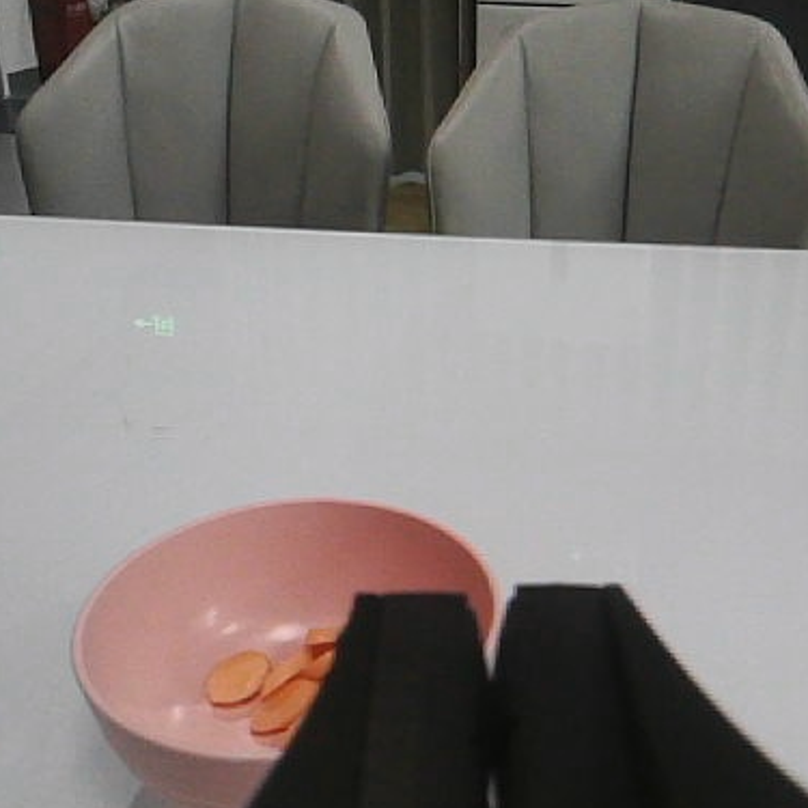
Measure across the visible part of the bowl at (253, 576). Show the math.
True span ≈ 13.2 cm
Opposite edges: (106, 738), (426, 519)
Span in pixels = √((426 - 106)² + (738 - 519)²) = 388 px
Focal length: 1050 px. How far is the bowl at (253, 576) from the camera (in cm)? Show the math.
Distance = focal length · true span / span in pixels = 1050 · 13.2 / 388 = 35.7 cm
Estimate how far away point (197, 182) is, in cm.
133.1
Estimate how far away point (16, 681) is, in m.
0.390
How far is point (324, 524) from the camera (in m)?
0.395
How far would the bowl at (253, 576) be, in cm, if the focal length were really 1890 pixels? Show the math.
Distance = focal length · true span / span in pixels = 1890 · 13.2 / 388 = 64.3 cm
